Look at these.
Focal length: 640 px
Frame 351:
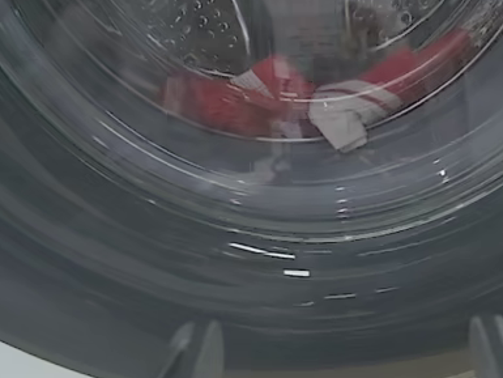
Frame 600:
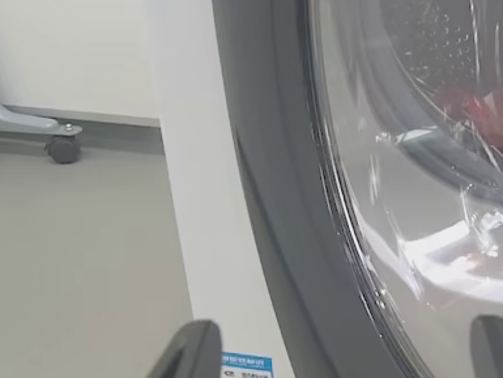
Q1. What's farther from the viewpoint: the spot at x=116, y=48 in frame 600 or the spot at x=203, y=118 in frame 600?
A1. spot at x=116, y=48 in frame 600

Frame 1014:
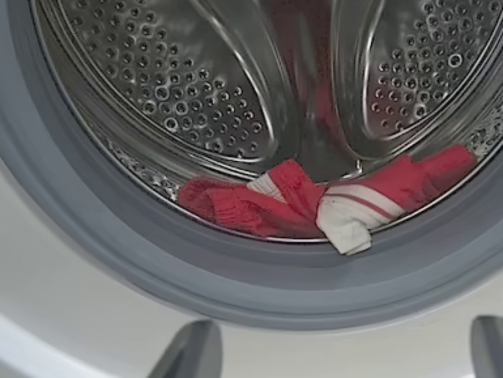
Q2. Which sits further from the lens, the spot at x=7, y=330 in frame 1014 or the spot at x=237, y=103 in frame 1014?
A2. spot at x=237, y=103 in frame 1014

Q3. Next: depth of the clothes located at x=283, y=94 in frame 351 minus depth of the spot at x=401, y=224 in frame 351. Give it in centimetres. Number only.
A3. 6.0

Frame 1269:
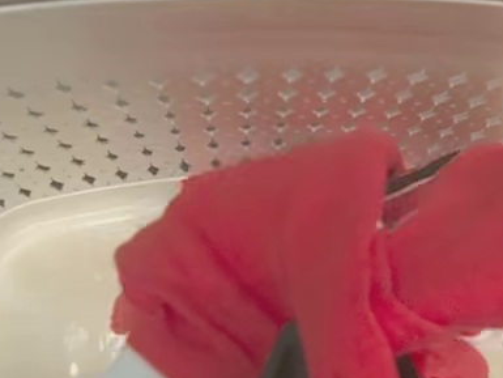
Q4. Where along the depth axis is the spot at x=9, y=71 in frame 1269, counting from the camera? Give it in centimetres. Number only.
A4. 13.6

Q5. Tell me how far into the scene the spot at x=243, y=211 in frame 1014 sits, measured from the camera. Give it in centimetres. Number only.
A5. 39.0

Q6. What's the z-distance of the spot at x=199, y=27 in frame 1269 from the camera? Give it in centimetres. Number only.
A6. 12.5

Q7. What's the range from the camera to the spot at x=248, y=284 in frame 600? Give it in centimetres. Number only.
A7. 48.3

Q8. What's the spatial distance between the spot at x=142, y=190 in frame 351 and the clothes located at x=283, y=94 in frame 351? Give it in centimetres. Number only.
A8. 10.4

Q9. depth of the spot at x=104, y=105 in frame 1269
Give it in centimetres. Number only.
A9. 15.7

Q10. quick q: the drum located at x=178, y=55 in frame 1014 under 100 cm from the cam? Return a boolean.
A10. True

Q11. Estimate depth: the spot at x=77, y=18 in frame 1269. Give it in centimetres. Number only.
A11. 11.9

